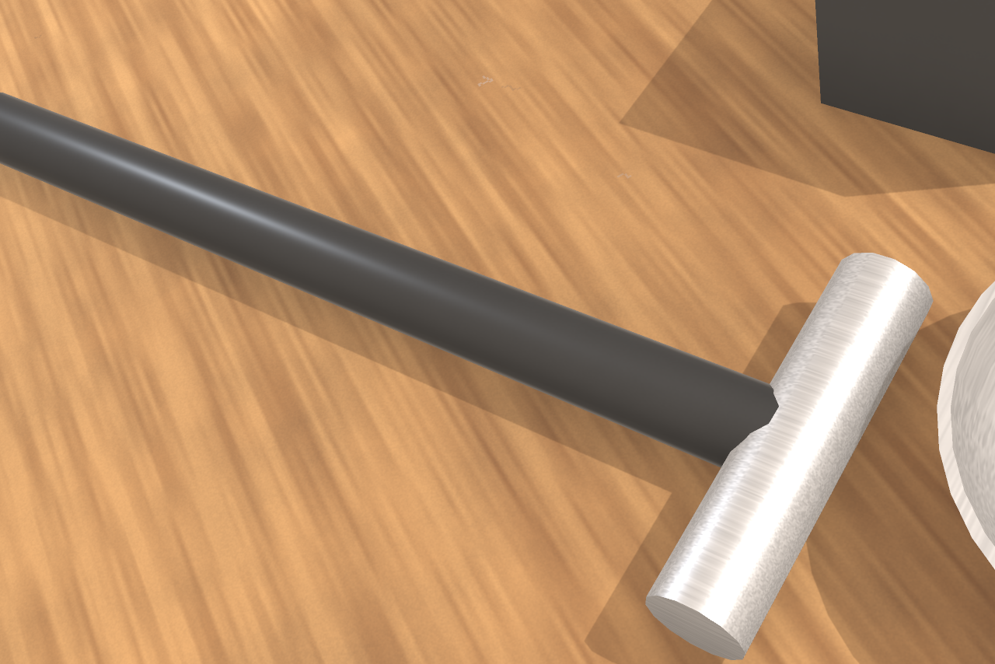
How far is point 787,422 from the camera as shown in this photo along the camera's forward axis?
0.32 meters

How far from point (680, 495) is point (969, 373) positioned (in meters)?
0.08

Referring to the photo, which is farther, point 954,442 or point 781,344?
point 781,344

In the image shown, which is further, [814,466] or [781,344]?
[781,344]

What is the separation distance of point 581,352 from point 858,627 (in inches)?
3.90

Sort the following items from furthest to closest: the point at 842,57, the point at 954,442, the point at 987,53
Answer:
the point at 842,57
the point at 987,53
the point at 954,442

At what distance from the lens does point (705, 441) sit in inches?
13.04

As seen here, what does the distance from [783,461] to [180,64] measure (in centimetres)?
30.0

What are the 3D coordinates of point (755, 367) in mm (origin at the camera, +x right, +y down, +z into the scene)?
(72, 10, 362)

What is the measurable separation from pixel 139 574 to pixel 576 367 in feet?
0.46

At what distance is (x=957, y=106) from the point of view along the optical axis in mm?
377

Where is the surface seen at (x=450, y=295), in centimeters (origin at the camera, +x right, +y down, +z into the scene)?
(-1.3, -1.0, 37.0)

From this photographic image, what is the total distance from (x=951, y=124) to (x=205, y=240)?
0.23 metres

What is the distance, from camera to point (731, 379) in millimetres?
334

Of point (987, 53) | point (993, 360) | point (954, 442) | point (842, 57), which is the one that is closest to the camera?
point (954, 442)

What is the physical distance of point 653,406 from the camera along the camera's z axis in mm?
337

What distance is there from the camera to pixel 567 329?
0.35 meters

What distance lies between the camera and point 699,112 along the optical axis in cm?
42.2

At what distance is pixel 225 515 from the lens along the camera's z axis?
14.83 inches

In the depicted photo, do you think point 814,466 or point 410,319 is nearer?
point 814,466

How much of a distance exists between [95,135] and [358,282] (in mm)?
130

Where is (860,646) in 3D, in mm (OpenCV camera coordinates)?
(87, 76, 311)

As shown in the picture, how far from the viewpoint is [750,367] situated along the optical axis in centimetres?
36.3
